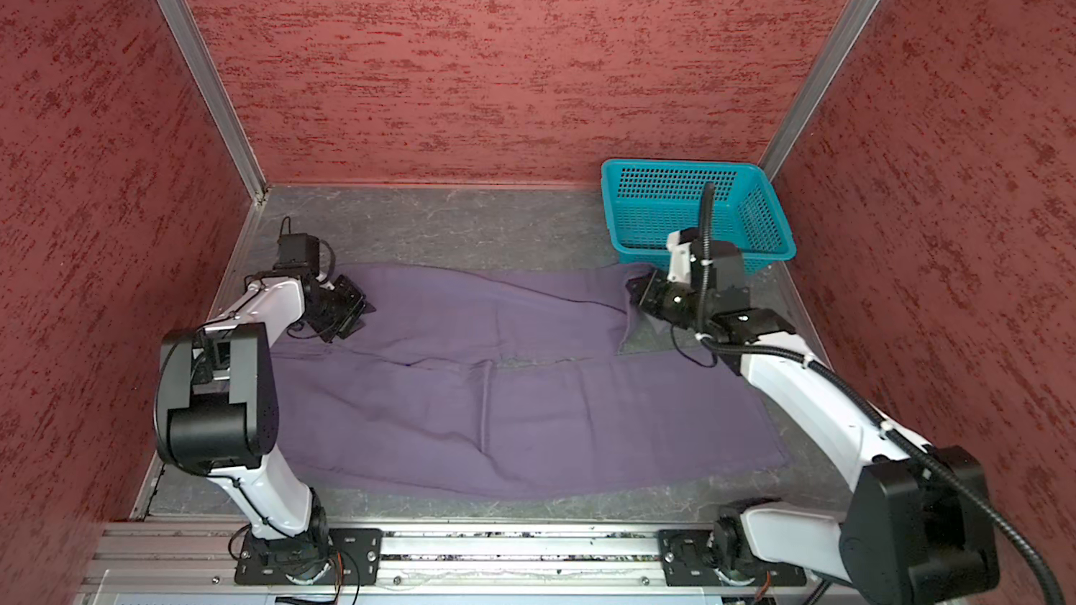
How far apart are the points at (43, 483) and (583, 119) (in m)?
1.067
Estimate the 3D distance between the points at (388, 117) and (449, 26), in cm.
25.7
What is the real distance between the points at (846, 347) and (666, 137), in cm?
54.0
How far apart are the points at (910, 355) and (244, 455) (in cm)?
96.3
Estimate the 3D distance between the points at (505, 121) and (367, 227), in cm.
38.5
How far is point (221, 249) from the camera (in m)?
1.126
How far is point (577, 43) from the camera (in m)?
0.979
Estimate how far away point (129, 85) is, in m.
0.824
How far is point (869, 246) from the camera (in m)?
0.917
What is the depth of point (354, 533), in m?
0.769
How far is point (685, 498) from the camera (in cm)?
81.5
